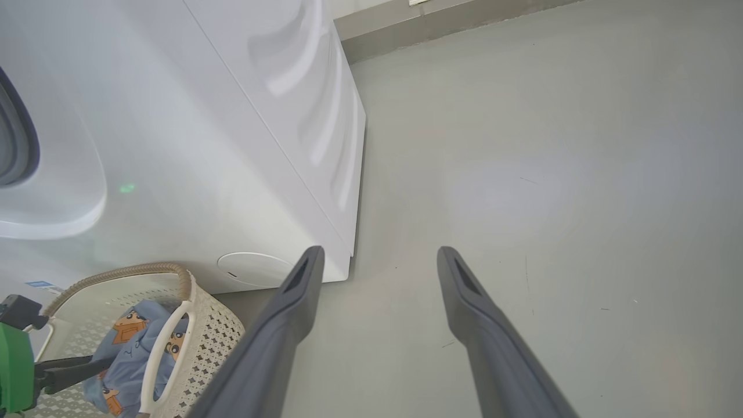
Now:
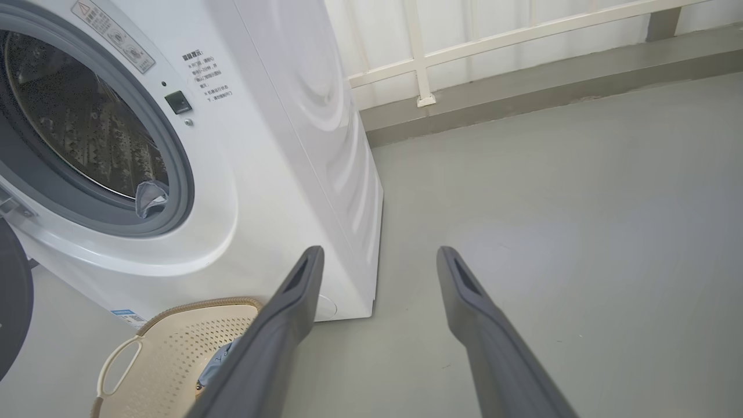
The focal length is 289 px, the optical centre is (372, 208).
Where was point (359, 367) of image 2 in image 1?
[332, 347]
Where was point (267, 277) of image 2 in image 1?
[187, 237]
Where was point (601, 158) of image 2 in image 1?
[653, 59]
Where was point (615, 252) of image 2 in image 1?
[682, 184]
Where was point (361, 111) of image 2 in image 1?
[337, 21]
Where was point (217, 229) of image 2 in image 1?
[84, 168]
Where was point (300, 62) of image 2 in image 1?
out of view
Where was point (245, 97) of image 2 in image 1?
out of view
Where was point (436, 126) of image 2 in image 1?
[433, 29]
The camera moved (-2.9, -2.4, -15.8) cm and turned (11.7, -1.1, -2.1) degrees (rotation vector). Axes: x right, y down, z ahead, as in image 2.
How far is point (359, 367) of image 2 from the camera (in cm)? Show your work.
Match in image 1: (332, 347)
Lens distortion: small
Without the rotation = (332, 347) rotated by (-11.7, 1.1, 2.1) degrees = (326, 426)
Disparity in y = 426 - 367 = 59 px
Pixels from centre = 426 - 208 = 218 px
Depth = (focal length · move down - pixels from centre · move ahead) / disparity = (289 · (-2.4) - 218 · (-15.8)) / 59 = (-693.6 - (-3444.4)) / 59 = 2750.8 / 59 = 46.6 cm
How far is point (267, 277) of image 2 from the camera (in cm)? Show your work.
Match in image 1: (187, 237)
Lens distortion: small
Without the rotation = (187, 237) rotated by (-11.7, 1.1, 2.1) degrees = (186, 291)
Disparity in x = 186 - 267 = -81 px
Pixels from centre = 186 - 372 = -186 px
Depth = (focal length · move right - pixels from centre · move ahead) / disparity = (289 · (-2.9) - (-186) · (-15.8)) / (-81) = (-838.1 - 2938.8) / (-81) = -3776.9 / (-81) = 46.6 cm
